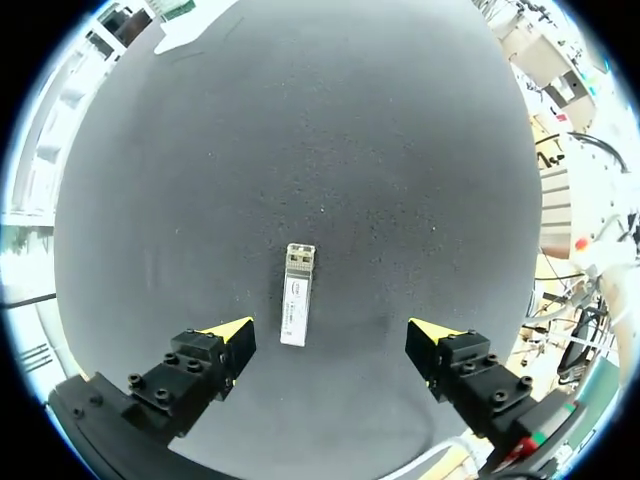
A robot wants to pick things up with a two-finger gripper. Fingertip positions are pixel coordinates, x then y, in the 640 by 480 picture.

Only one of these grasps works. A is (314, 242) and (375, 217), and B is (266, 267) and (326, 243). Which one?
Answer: B

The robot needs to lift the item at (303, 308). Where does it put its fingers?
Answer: [[265, 291], [330, 300]]

